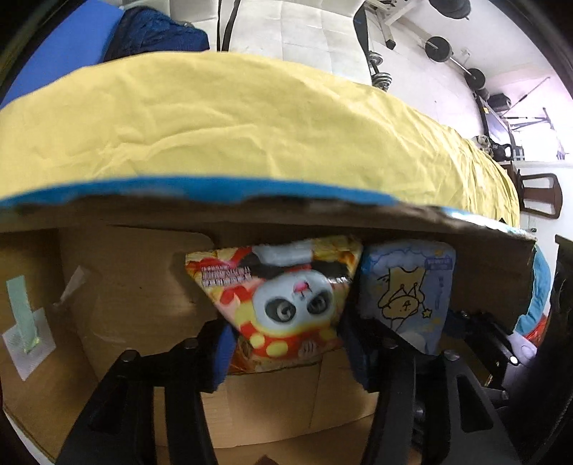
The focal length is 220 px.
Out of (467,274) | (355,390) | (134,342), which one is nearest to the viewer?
(134,342)

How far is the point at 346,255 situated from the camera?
110 mm

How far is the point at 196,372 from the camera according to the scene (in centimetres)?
6.3

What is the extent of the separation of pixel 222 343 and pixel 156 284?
70mm

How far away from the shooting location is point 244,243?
0.135m

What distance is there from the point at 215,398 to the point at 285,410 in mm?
72

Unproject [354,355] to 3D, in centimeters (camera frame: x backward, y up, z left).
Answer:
(-8.7, -5.2, -3.0)

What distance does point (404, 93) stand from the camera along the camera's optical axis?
104.3 centimetres

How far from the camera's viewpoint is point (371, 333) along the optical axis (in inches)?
3.49

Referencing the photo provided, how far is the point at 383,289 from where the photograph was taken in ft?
0.419

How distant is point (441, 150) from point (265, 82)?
7.42 inches

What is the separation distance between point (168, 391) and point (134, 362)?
25mm

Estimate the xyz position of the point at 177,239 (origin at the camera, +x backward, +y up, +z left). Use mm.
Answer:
(-123, 2, 67)

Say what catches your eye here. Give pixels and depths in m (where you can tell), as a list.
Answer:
- yellow cloth [251, 118]
- pale green tape strip [23, 311]
- cardboard box [118, 287]: 0.113 m
- panda snack bag [287, 303]: 0.097 m

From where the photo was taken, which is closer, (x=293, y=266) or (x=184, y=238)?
(x=293, y=266)

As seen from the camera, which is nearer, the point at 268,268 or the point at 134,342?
the point at 268,268

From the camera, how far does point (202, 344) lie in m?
0.079

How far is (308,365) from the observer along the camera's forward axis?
0.554 feet
